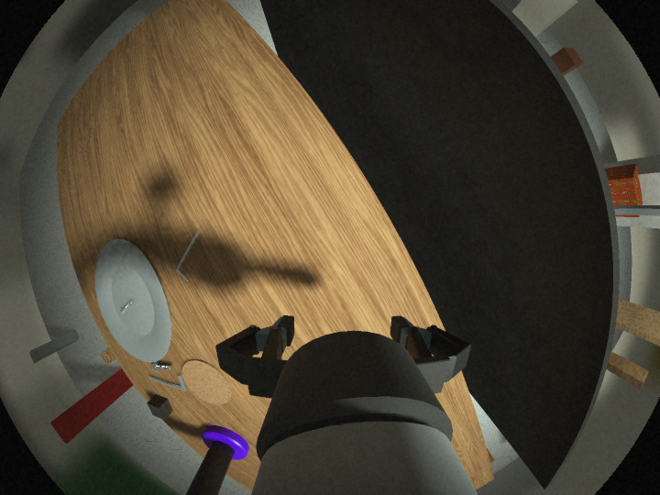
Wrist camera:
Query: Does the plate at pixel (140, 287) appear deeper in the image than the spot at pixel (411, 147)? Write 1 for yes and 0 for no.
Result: 0
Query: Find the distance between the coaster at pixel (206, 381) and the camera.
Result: Around 0.261 metres.
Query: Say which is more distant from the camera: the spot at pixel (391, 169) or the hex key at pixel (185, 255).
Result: The spot at pixel (391, 169).
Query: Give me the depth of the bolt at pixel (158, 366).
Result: Around 0.252 metres.
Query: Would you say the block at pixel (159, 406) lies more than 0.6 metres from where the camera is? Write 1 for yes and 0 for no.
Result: 0
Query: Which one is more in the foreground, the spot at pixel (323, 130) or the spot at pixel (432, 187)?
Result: The spot at pixel (323, 130).
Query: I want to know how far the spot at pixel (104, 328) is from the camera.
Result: Around 0.263 metres.
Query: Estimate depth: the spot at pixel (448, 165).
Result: Around 0.262 metres.
